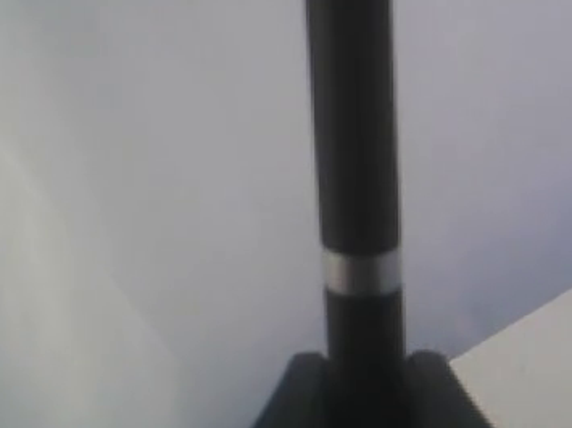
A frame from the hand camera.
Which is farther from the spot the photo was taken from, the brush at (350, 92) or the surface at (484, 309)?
The surface at (484, 309)
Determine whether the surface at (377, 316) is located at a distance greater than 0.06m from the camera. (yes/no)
Yes
